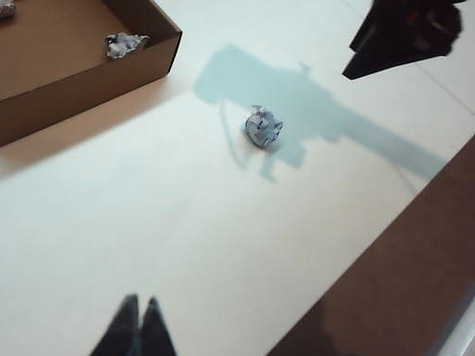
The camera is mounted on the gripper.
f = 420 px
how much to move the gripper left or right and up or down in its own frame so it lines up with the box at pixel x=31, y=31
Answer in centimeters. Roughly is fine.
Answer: left 16 and down 4
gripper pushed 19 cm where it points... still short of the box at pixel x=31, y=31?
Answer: yes
